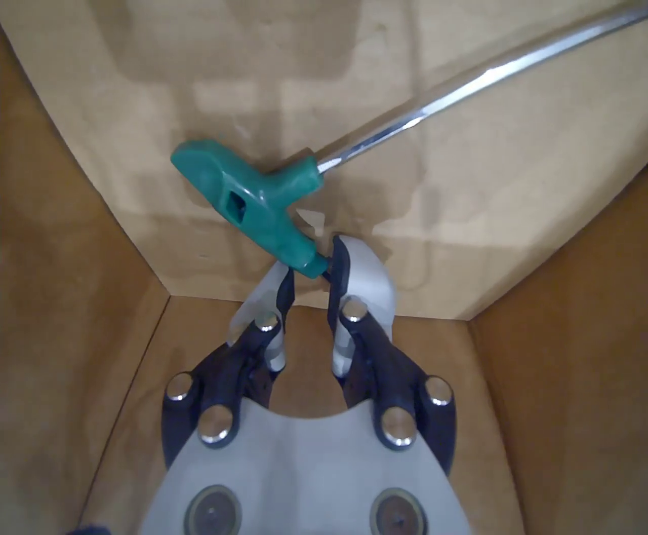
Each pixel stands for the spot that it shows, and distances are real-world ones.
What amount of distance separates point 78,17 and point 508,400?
259mm

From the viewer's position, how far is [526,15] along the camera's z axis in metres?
0.06

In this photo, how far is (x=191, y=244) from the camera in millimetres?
139

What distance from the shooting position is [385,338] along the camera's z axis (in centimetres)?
8.2

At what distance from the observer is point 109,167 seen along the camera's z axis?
0.10 meters

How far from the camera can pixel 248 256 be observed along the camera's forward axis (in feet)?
0.47

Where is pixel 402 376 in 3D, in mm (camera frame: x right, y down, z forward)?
(25, 34, 69)

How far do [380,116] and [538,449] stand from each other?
18.2 cm

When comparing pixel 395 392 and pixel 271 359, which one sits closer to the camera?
pixel 395 392

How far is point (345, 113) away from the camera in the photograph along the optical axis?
0.269ft

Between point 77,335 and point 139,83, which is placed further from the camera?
point 77,335

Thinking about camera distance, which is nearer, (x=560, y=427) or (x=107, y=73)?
(x=107, y=73)

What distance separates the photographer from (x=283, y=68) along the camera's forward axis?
0.07m

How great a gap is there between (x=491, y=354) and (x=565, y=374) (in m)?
0.05

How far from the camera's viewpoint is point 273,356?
87mm

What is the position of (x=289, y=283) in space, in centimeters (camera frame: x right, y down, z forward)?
(-1.3, 1.2, 11.5)
